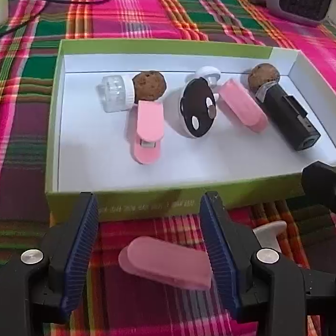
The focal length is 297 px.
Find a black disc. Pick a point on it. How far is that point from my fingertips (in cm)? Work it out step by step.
Where the fingertips would meet: at (147, 201), depth ≈ 13.1 cm
Black disc: at (199, 107), depth ≈ 21.6 cm
Ahead = object depth - fingertip depth = 21.6 - 13.1 = 8.5 cm
Right of the fingertips ≈ 3.8 cm
Down from the fingertips ≈ -4.7 cm
Straight-line distance = √(ahead² + right² + down²) = √(8.5² + 3.8² + (-4.7)²) = 10.4 cm
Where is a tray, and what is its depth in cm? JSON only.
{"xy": [178, 204], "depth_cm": 16.2}
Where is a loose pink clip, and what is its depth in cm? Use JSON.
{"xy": [165, 265], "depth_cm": 13.2}
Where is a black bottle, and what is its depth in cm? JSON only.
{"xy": [286, 115], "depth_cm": 22.7}
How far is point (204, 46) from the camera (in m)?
0.259
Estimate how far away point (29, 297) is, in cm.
6.0
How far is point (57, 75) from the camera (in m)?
0.208
